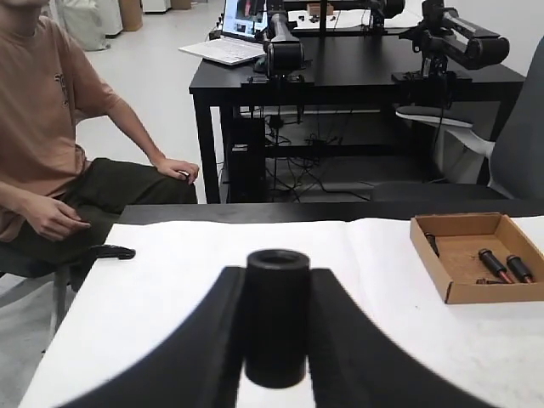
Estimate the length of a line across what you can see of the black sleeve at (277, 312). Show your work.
Actual size ≈ 3.6 cm
Edge pixels: (277, 249), (277, 388)
Apparent size = 388 − 249 = 139 px
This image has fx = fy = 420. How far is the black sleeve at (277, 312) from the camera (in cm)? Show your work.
Distance = focal length × actual size / apparent size = 420 × 3.6 / 139 = 10.9 cm
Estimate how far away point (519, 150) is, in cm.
126.1
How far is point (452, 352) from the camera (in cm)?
51.5
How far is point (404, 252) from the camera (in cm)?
67.4
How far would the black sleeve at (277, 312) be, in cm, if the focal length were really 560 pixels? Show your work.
Distance = focal length × actual size / apparent size = 560 × 3.6 / 139 = 14.5 cm
